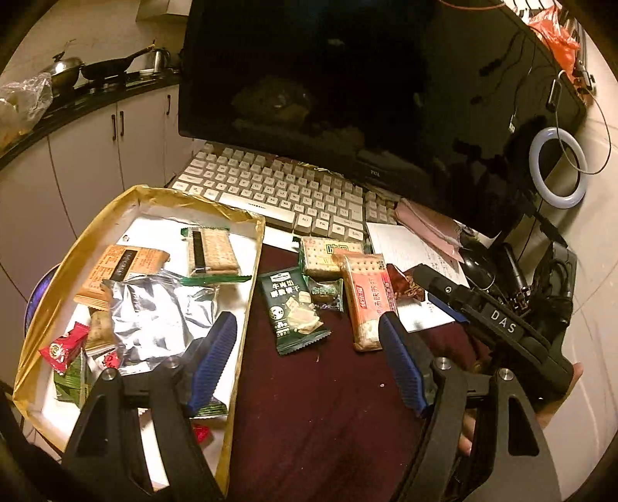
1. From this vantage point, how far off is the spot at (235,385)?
From where the picture was taken, the spot at (235,385) is about 13.6 cm away.
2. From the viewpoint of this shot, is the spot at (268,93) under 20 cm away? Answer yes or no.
No
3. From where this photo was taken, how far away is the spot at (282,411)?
The estimated depth of the spot at (282,411) from the camera is 16.7 cm.
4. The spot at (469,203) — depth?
Measured from the camera, the spot at (469,203) is 38.9 cm away.
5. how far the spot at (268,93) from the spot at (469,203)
Measured point to point, the spot at (268,93) and the spot at (469,203) are 41.7 cm apart.
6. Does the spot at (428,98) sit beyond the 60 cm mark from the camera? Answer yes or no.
No
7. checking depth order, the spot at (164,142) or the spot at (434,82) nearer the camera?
Of the two, the spot at (164,142) and the spot at (434,82), the one nearest the camera is the spot at (434,82).
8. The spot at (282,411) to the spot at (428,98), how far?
A straight line from the spot at (282,411) to the spot at (428,98) would be 42.5 cm long.
